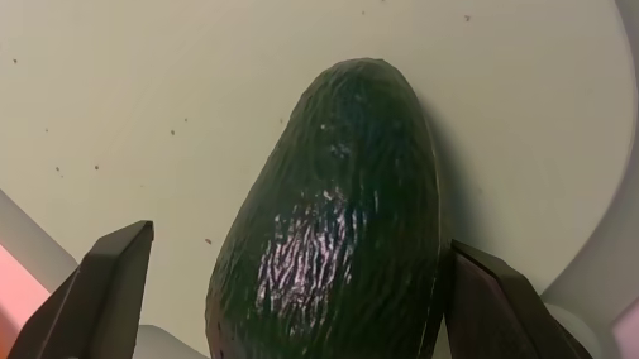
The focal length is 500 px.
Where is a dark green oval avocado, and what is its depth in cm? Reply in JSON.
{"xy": [324, 304], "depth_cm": 9.7}
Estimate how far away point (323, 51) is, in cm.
14.4
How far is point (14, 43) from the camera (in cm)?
18.9
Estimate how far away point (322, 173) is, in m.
0.102
